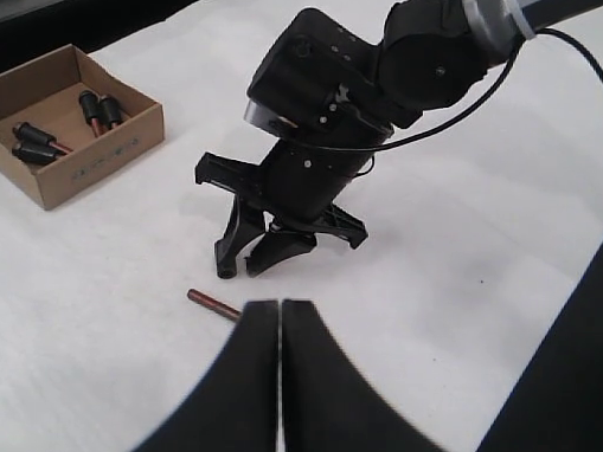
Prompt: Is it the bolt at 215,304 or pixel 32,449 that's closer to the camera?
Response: Pixel 32,449

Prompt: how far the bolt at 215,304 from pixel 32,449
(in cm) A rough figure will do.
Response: 17 centimeters

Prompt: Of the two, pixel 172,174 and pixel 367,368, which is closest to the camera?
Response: Pixel 367,368

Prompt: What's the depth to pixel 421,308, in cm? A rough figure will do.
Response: 54 centimeters

